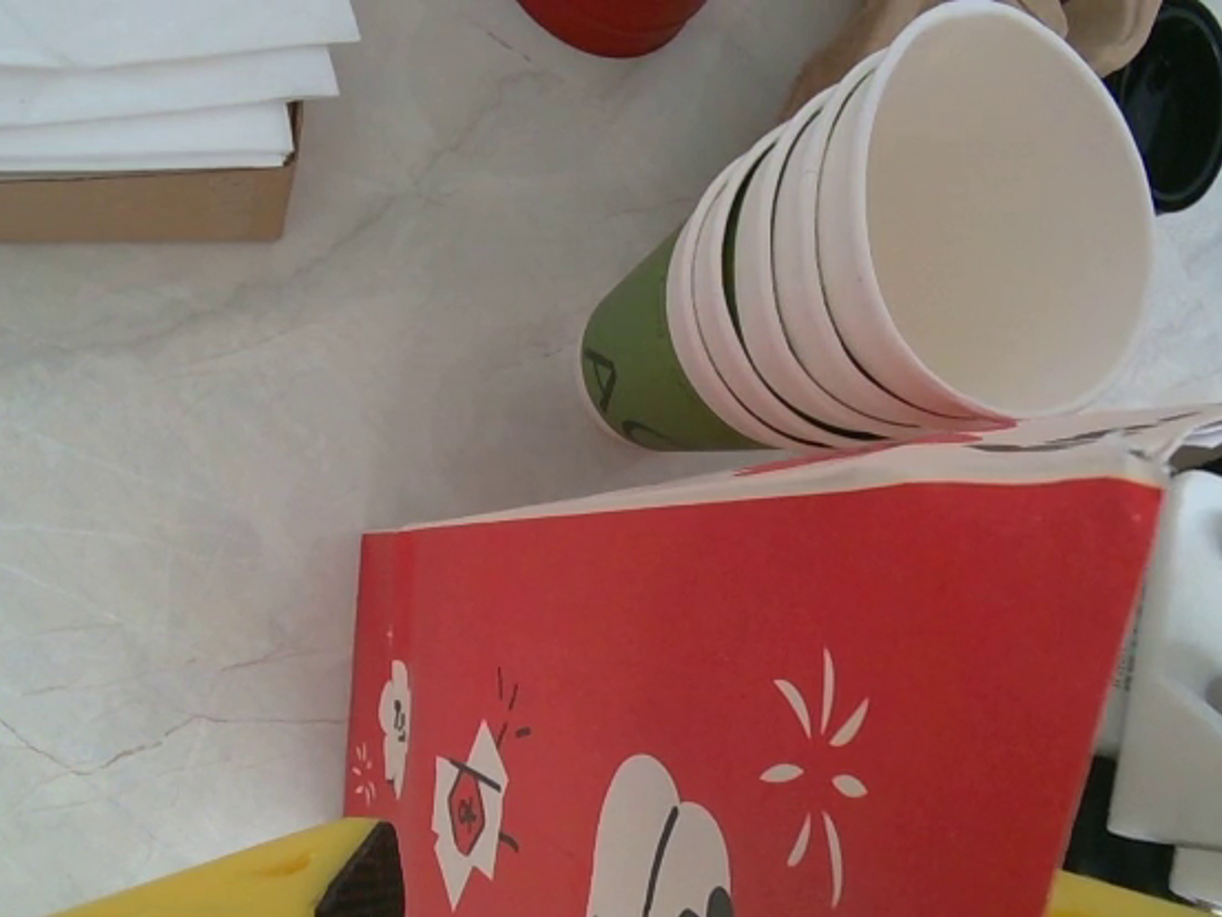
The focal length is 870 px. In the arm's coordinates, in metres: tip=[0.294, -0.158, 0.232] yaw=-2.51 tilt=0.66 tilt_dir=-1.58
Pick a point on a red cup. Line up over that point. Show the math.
Red cup: pixel (634, 38)
Spot straight below the gripper: (328, 682)
Error right in the picture ≈ 0.105 m
Error up in the picture ≈ 0.237 m
Picture right, in the arm's axes = (cos(yaw), sin(yaw)) = (cos(-2.51), sin(-2.51)) = (-0.807, -0.590)
Picture up, in the arm's axes = (-sin(yaw), cos(yaw)) = (0.590, -0.807)
Move = error right × picture right + error up × picture up = 0.105 × (-0.807, -0.590) + 0.237 × (0.590, -0.807) = (0.055, -0.253) m
New position = tip + move = (0.294, -0.158) + (0.055, -0.253) = (0.349, -0.411) m
Length of the move = √(0.055² + (-0.253)²) = 0.259 m
Already lined up (within 0.02 m)? 0.259 ≥ 0.02, so no
